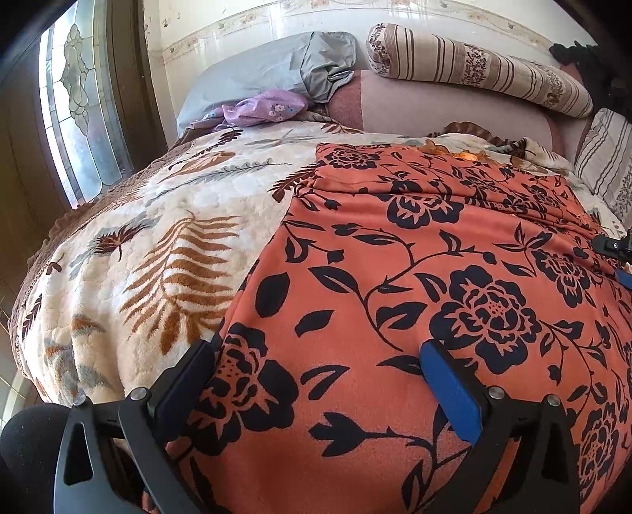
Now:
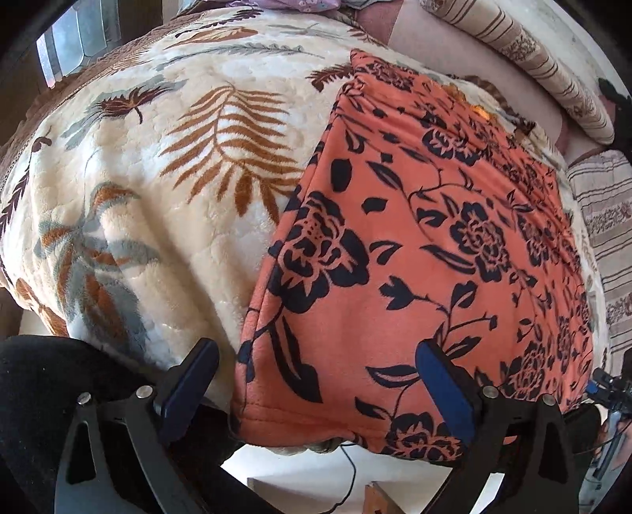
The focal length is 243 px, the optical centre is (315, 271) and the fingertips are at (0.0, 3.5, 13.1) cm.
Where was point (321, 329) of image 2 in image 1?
[236, 477]
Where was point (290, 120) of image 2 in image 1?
[236, 243]
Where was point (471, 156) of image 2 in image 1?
[452, 210]
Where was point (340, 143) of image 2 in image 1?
[278, 256]
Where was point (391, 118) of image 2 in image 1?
[348, 206]
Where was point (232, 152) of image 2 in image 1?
[169, 288]
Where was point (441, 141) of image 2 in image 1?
[409, 208]
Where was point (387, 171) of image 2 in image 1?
[335, 273]
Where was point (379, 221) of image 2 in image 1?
[318, 342]
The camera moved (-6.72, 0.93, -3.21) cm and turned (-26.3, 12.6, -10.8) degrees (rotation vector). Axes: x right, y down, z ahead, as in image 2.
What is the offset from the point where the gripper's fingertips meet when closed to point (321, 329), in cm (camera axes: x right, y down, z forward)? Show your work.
In image 1: (236, 477)
Lens distortion: too large to triangulate
Estimated depth ≈ 12.1 cm
Right of the camera = (x - centre x) × depth / focal length = (321 - 315) × 12.1 / 243 = 0.3 cm
Down from the camera = (y - centre y) × depth / focal length = (329 - 271) × 12.1 / 243 = 2.9 cm
From the fingertips = (right, down, depth) - fingertips = (0.3, 2.9, 12.1) - (0.0, 3.5, 13.1) = (0.3, -0.6, -1.0) cm
Between the fingers? yes
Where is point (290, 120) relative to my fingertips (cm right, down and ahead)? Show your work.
In image 1: (236, 243)
Lens distortion: large, but it mostly cancels out here
With the camera's turn undone = (236, 243) rotated by (26.3, -12.6, 10.8) degrees = (167, 75)
Disparity in x = 167 - 290 = -123 px
Pixels from centre = 167 - 315 = -148 px
Depth = (focal length × move right - pixels from centre × move ahead) / disparity = (243 × (-6.72) - (-148) × (-3.21)) / (-123) = (-1632.96 - 475.08) / (-123) = -2108.04 / (-123) = 17.1 cm
Right of the camera ≈ -2.1 cm
Down from the camera ≈ -12.4 cm
From the fingertips = (right, down, depth) - fingertips = (-2.1, -12.4, 17.1) - (0.0, 3.5, 13.1) = (-2.1, -15.9, 4.0) cm
Between the fingers? no
